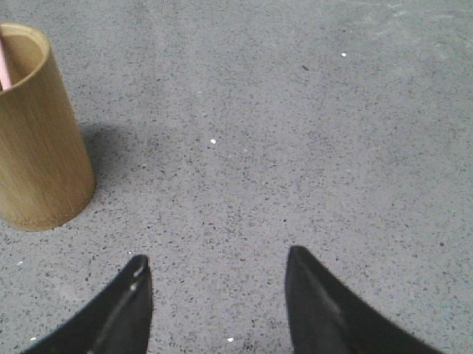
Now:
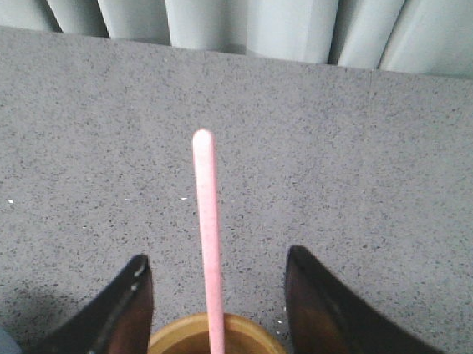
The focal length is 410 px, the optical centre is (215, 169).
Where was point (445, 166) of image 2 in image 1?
[217, 32]
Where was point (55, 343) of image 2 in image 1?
on the gripper
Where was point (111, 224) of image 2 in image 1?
out of view
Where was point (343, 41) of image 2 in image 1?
out of view
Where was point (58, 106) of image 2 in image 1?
out of view
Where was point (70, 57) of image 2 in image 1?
out of view
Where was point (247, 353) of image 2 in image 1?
[25, 67]
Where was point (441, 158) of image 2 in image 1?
[214, 28]
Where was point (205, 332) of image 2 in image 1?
out of view
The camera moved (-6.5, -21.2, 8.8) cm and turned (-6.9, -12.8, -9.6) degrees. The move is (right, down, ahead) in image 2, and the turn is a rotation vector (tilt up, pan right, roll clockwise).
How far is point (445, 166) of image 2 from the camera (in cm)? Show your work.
Match in image 1: (217, 32)
Lens distortion: small
Corrected for the turn = (217, 32) rotated by (6.9, 12.8, 9.6) degrees = (342, -21)
Parallax in y = -21 - 166 = -187 px
Pixels from centre = -21 - 169 = -190 px
Depth = (focal length × move down - pixels from centre × move ahead) / parallax = (410 × (-21.2) - (-190) × 8.8) / (-187) = (-8692 - (-1672)) / (-187) = -7020 / (-187) = 37.5 cm
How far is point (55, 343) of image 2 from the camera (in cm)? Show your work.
Match in image 1: it moves with the camera, so can't triangulate
Estimated depth ≈ 7.2 cm
